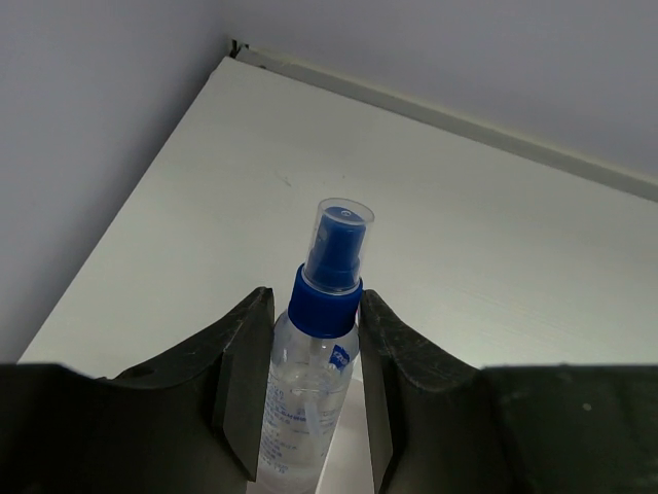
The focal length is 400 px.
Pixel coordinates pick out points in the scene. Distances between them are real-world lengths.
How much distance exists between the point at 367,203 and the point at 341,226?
0.951 feet

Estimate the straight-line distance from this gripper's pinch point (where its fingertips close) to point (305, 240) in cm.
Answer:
22.7

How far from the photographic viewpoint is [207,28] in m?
0.444

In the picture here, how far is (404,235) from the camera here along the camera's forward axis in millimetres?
386

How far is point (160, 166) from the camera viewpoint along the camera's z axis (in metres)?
0.394

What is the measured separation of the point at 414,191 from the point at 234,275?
19.6 centimetres

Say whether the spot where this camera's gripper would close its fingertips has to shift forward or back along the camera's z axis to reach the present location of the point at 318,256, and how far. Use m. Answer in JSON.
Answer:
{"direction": "back", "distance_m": 0.029}

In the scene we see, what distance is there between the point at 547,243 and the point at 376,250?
0.174 metres

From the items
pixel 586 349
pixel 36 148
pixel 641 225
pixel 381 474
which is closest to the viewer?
pixel 381 474

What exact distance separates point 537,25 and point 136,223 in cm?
40.9

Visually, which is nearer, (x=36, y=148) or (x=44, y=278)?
(x=36, y=148)

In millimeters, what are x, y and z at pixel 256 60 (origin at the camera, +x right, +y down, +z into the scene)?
(-93, -237, 492)

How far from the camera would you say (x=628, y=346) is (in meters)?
0.359

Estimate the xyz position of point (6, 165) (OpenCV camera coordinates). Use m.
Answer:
(-0.218, -0.059, 0.267)

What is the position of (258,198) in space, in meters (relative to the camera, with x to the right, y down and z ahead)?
(-0.071, -0.053, 0.389)

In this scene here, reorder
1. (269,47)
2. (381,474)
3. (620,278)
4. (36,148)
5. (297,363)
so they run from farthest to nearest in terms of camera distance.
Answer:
(269,47), (620,278), (36,148), (297,363), (381,474)

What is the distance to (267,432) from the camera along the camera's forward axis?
14.9 cm

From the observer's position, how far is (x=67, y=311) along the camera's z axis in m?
0.326

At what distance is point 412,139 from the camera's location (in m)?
0.440

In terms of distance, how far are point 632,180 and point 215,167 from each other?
472 mm

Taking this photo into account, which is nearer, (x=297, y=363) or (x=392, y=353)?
(x=392, y=353)

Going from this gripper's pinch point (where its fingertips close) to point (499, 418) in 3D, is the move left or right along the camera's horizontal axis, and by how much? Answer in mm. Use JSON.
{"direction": "right", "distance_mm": 19}

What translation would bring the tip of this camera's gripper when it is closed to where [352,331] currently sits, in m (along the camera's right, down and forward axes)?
(0.013, 0.010, -0.016)

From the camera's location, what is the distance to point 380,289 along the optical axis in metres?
0.360

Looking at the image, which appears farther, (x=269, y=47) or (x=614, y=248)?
(x=269, y=47)

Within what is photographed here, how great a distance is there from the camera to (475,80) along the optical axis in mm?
434

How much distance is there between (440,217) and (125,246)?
0.295 meters
